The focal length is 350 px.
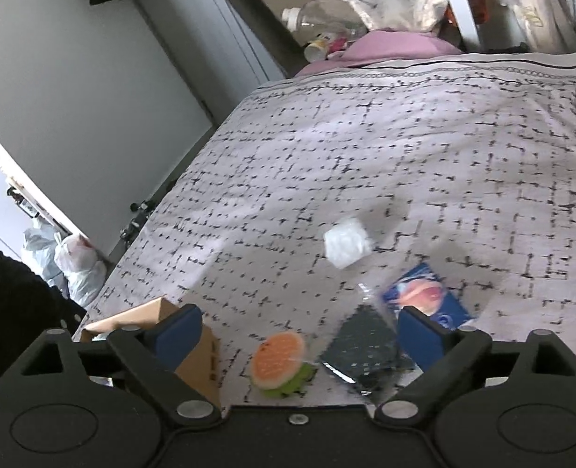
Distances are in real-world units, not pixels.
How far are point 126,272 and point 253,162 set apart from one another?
291mm

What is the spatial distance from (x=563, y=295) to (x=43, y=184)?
1.573 metres

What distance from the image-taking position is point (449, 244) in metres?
0.311

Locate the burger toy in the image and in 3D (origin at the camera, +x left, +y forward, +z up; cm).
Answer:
(282, 365), at (0.5, 28.4, -11.3)

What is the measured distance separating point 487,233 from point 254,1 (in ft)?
2.659

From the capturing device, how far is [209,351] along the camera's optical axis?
0.346 meters

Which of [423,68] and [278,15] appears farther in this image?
[278,15]

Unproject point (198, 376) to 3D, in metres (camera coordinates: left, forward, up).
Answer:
(0.087, 0.310, -0.138)

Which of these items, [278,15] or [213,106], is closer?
[278,15]

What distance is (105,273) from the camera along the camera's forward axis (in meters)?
1.430

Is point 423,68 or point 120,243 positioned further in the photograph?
point 120,243

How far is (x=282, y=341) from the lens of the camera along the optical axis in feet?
0.993

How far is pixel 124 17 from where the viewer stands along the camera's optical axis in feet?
4.198

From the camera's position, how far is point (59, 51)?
107.7 centimetres

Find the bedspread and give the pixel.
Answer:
(381,140)

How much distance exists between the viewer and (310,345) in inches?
12.51

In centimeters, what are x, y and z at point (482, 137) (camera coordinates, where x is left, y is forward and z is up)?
(-24.0, 37.2, 11.9)

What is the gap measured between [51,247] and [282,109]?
1.325 metres

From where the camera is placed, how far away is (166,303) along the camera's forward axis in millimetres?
324
